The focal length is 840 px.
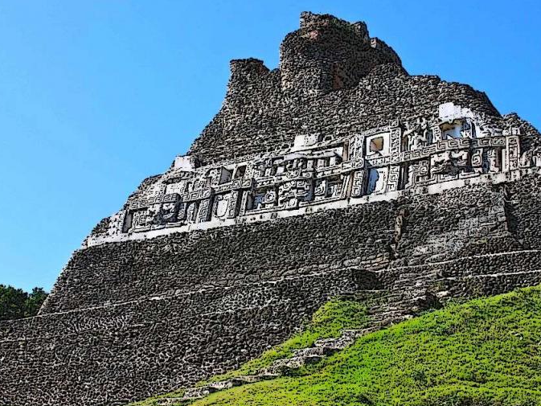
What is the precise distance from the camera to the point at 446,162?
2490 centimetres

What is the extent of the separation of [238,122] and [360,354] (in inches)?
650

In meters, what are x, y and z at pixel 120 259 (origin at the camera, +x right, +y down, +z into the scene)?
(-5.20, 1.95, 29.34)

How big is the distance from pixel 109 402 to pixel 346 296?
6.60m

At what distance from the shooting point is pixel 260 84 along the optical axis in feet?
107

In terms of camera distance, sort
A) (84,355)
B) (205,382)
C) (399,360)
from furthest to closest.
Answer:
(84,355), (205,382), (399,360)

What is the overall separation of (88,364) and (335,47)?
51.0 feet

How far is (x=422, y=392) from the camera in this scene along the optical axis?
14425mm

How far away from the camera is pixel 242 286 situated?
76.4 feet

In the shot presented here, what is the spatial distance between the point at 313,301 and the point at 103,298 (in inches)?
384

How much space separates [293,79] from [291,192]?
5.89 m

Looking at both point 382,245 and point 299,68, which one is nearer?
point 382,245

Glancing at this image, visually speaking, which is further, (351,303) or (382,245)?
(382,245)

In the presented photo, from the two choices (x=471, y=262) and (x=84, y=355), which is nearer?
(x=471, y=262)

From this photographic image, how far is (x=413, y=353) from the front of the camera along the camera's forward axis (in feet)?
51.9

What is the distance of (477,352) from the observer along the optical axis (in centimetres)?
1532

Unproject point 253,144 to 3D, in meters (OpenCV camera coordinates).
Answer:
(-0.60, -2.11, 30.30)

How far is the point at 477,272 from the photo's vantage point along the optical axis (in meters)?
19.8

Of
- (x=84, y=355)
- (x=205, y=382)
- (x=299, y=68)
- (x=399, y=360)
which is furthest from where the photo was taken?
(x=299, y=68)

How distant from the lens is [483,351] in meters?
15.3

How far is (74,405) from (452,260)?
1052 centimetres

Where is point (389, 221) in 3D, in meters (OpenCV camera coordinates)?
(3.47, 0.54, 24.52)

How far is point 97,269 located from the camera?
29409mm
